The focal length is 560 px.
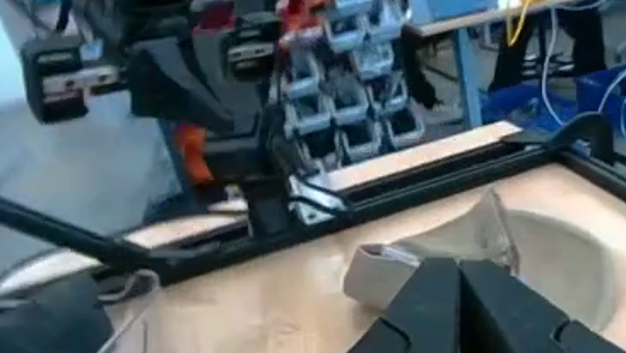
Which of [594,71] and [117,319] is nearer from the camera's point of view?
[117,319]

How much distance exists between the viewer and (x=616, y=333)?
1.308 feet

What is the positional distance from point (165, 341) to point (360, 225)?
0.250m

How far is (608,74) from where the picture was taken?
2.887m

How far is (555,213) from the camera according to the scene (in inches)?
22.82

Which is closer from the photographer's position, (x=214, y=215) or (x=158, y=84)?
(x=158, y=84)

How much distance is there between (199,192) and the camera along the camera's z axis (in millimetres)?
2998

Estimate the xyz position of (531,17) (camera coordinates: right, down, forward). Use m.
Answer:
(1.094, -0.797, 2.642)

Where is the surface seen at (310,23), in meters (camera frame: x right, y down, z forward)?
(-0.002, -0.649, 2.375)

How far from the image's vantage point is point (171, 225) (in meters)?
0.790

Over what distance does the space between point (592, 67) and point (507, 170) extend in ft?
8.558

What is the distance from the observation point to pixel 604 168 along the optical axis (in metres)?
0.610

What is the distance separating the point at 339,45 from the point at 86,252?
6.184ft

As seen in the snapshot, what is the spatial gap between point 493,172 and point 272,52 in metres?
0.358

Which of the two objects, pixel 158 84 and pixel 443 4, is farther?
pixel 443 4

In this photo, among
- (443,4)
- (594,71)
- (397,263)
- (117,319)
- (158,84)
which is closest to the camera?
(158,84)

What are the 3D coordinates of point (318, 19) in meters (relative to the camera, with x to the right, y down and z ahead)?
(0.033, -0.663, 2.368)

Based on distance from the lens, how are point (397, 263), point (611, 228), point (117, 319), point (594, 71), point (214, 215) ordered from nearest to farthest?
point (397, 263)
point (611, 228)
point (117, 319)
point (214, 215)
point (594, 71)

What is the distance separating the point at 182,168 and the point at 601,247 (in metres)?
2.688

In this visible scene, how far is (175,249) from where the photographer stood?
686 millimetres

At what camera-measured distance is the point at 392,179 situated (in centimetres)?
72.8

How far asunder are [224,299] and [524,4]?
7.300 ft

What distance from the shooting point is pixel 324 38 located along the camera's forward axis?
7.856ft
